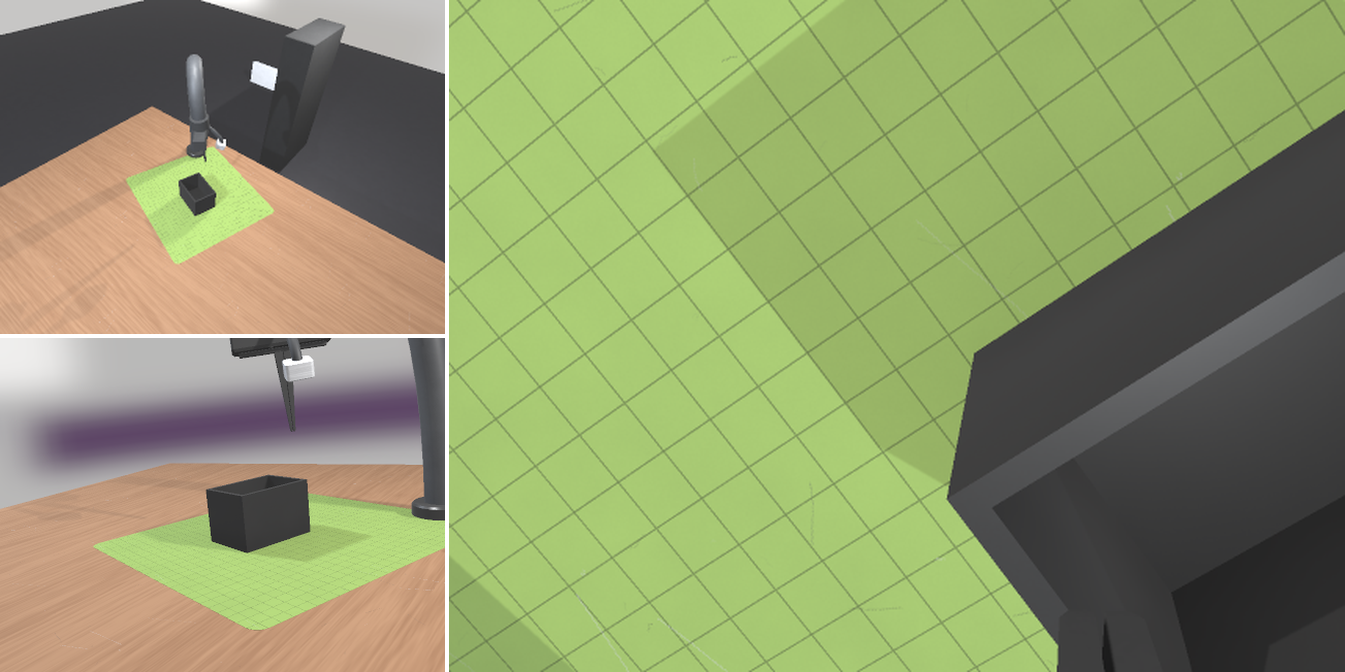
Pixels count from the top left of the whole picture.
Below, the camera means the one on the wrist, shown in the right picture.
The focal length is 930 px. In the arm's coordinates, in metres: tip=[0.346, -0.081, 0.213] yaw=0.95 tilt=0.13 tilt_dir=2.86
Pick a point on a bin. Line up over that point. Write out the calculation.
Bin: at (1268, 449)
Going straight down, the gripper lands at: (1054, 253)
Offset right in the picture ≈ 0.056 m
Offset up in the picture ≈ -0.049 m
Picture right, in the arm's axes = (cos(yaw), sin(yaw)) = (cos(0.95), sin(0.95)) = (0.582, 0.813)
Picture up, in the arm's axes = (-sin(yaw), cos(yaw)) = (-0.813, 0.582)
Move = offset right × picture right + offset up × picture up = 0.056 × (0.582, 0.813) + (-0.049) × (-0.813, 0.582) = (0.072, 0.017) m
Target = tip + move = (0.346, -0.081) + (0.072, 0.017) = (0.418, -0.064) m
Length of the move = √(0.072² + 0.017²) = 0.074 m
Lined up before the move (within 0.02 m)? 0.074 ≥ 0.02, so no
